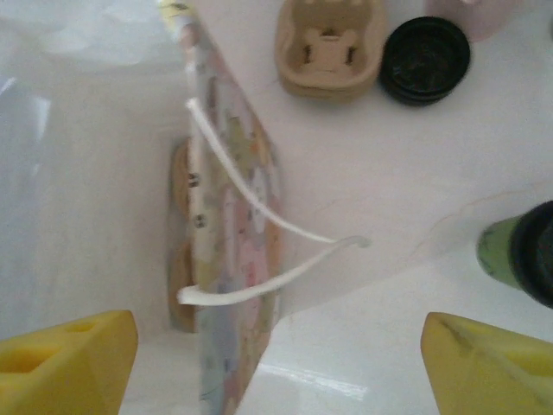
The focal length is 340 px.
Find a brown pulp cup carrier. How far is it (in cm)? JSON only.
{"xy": [329, 43], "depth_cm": 37.2}
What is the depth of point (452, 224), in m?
0.373
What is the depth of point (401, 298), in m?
0.372
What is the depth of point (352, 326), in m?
0.376
